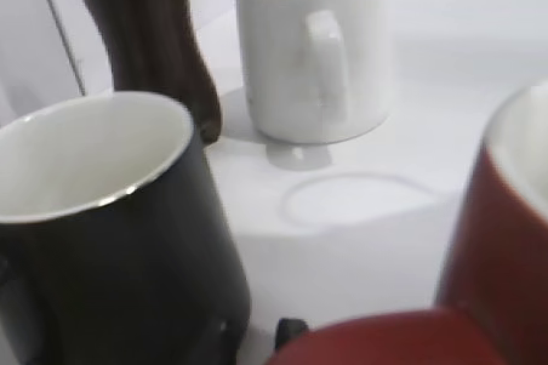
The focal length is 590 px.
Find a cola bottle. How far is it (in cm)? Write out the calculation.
Position in the image: (144, 16)
Edges: (105, 47), (190, 19)
Size in the image = sqrt((190 - 105)^2 + (47 - 19)^2) = 89 px
Actual size: about 4.9 cm
Distance = focal length * actual size / size in the image = 590 * 4.9 / 89 = 32.5 cm
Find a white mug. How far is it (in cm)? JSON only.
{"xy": [319, 52], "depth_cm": 29.3}
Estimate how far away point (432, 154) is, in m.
0.311
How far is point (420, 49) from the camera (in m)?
0.424
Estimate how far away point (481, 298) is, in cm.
7.8
